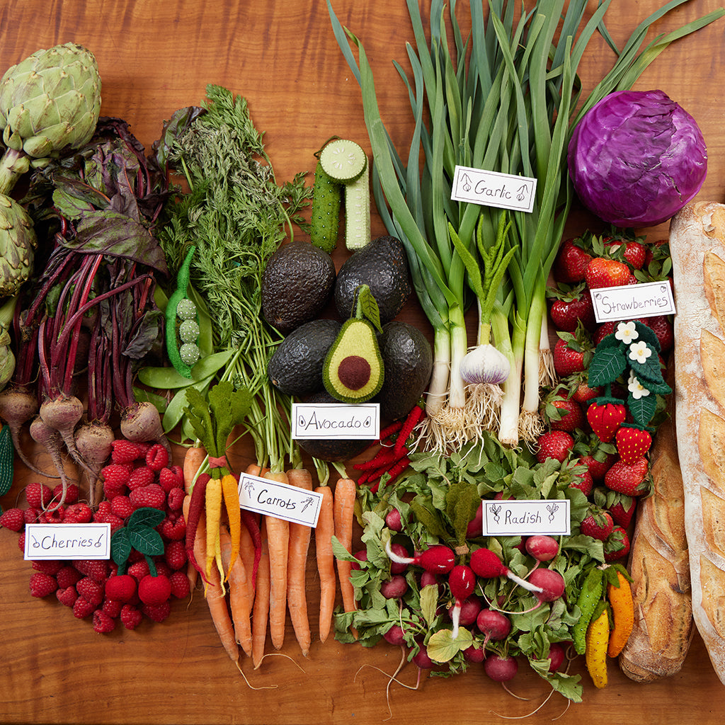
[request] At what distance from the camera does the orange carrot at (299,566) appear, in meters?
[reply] 0.702 m
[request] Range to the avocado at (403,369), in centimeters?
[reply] 63.9 cm
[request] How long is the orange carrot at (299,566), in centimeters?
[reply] 19.9 cm
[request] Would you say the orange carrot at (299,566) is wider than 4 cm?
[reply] no
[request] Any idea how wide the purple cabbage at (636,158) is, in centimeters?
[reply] 13.5 cm
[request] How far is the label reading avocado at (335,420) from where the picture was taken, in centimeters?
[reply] 64.6 cm
